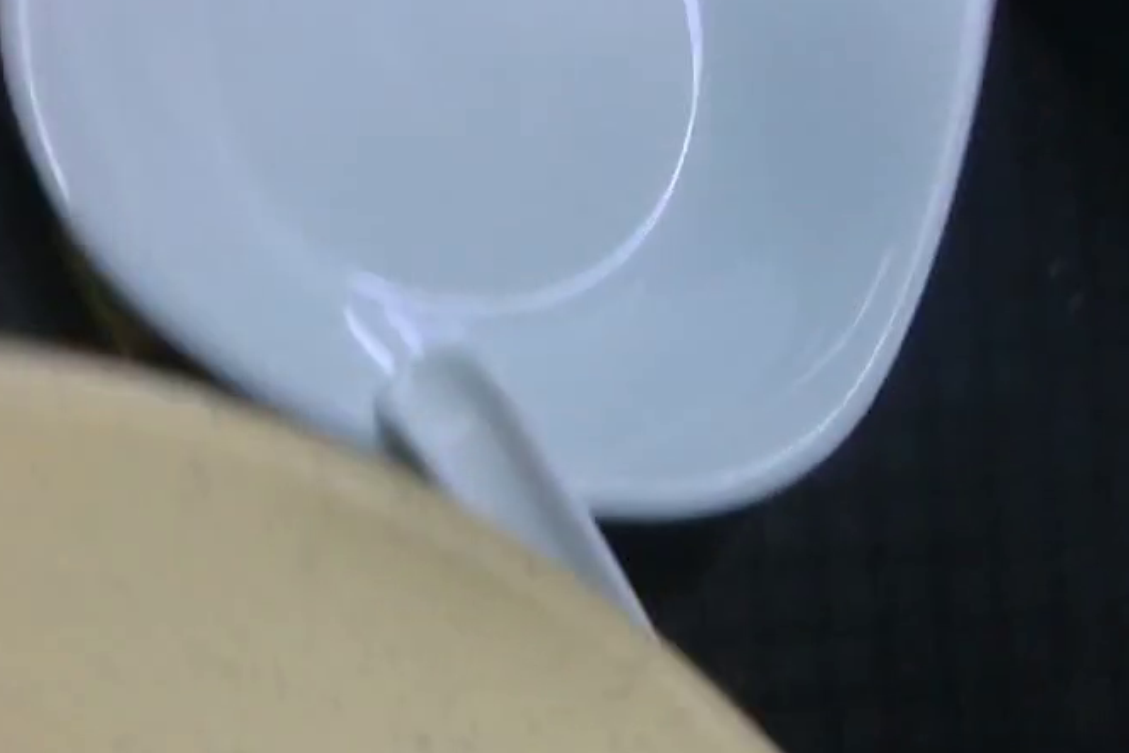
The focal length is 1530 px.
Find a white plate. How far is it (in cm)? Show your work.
Position in the image: (572, 174)
Opposite edges: (82, 244), (934, 244)
Size in pixels = 934 - 82 = 852 px
Real size ≈ 11.7 cm
Distance = focal length * real size / size in pixels = 1530 * 11.7 / 852 = 21.0 cm
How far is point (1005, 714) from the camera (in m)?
0.257
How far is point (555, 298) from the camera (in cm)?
22.9
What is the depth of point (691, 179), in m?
0.232
